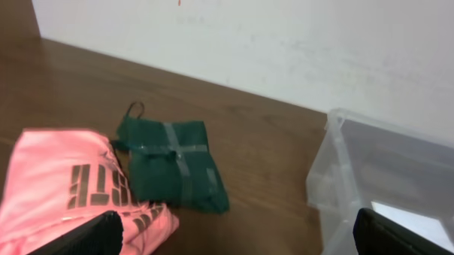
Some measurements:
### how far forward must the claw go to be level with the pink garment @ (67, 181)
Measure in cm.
15.4 centimetres

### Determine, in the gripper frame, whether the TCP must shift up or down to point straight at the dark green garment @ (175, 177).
down

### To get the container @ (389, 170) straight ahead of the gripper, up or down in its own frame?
down

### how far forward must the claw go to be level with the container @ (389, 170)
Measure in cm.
27.0 centimetres

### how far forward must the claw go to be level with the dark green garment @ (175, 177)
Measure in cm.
18.2 centimetres

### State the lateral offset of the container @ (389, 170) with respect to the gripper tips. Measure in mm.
263 millimetres to the right

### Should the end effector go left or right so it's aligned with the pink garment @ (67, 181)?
left

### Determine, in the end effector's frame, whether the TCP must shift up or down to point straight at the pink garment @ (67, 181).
down

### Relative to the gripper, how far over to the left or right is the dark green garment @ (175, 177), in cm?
7.3 centimetres to the left

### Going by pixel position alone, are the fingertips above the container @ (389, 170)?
no

